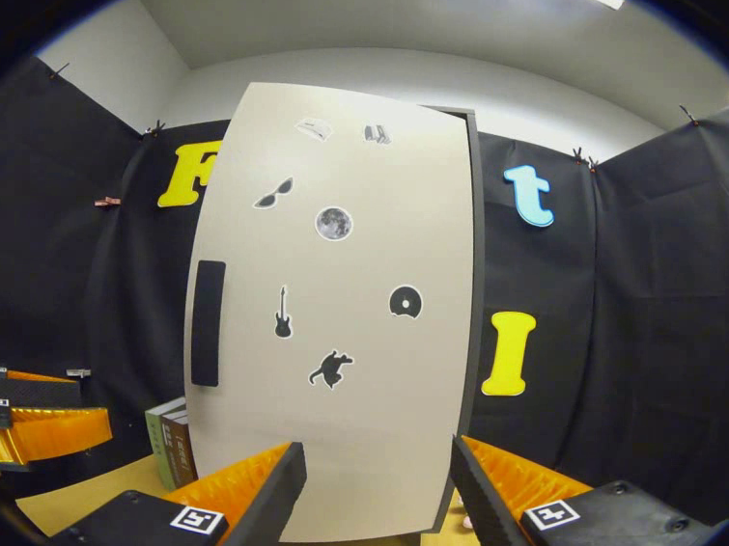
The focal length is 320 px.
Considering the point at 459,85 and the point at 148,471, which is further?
the point at 459,85

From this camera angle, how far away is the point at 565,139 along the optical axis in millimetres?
1157

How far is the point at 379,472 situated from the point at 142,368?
3.254ft

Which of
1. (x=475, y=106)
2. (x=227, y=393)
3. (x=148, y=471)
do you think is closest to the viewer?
(x=227, y=393)

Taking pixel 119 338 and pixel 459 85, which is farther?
pixel 459 85

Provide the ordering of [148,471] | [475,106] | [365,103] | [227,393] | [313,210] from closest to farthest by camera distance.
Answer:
1. [227,393]
2. [313,210]
3. [365,103]
4. [148,471]
5. [475,106]

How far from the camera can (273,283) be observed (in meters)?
0.34

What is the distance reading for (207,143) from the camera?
1020 mm

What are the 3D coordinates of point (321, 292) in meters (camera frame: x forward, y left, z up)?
(0.355, 0.050, -0.026)

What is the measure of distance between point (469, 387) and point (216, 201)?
0.42 m

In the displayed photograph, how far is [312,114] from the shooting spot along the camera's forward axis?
1.267 feet

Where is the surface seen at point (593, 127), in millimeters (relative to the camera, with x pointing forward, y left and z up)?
(1241, -1297, 1006)

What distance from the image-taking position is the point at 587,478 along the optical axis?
2.191 feet

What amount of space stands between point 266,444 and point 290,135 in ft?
1.46

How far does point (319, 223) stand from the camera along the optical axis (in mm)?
367

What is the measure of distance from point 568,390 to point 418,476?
34.18 inches

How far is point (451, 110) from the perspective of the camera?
0.47 meters

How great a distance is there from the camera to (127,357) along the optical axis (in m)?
0.86

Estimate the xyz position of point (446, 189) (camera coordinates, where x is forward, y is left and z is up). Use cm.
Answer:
(42.3, -11.7, 13.9)

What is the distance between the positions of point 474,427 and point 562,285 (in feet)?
2.08

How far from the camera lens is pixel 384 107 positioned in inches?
16.66

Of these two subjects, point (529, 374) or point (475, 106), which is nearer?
point (529, 374)

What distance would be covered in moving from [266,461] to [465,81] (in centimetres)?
177.6
